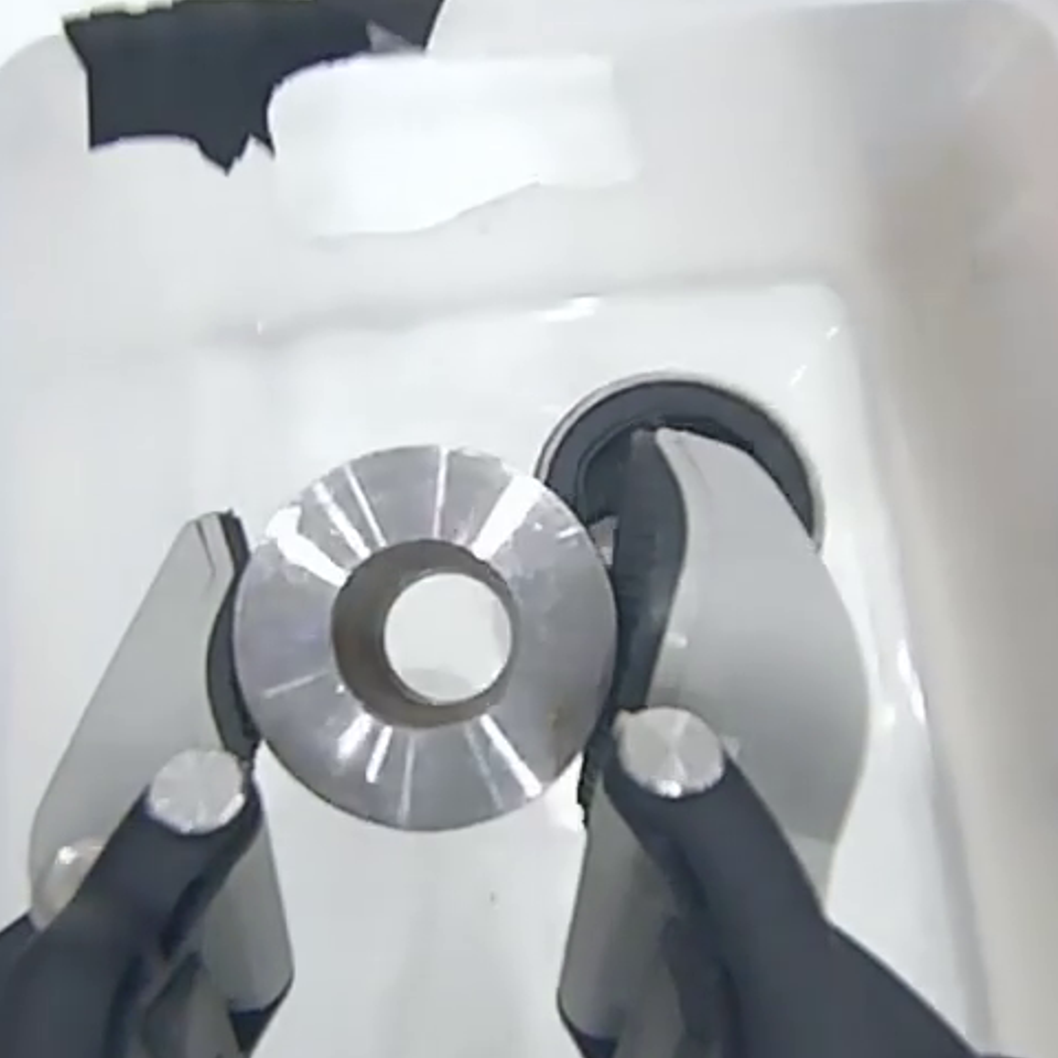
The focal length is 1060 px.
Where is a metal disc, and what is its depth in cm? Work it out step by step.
Location: (296, 664)
Edges: (424, 446), (424, 829)
Apparent span = 829 - 446 = 383 px
True span ≈ 4.0 cm
Distance from the camera = focal length × true span / apparent span = 1060 × 4.0 / 383 = 11.1 cm
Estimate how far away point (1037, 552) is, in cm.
19.6
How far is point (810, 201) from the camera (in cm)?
24.1
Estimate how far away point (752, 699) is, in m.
0.099
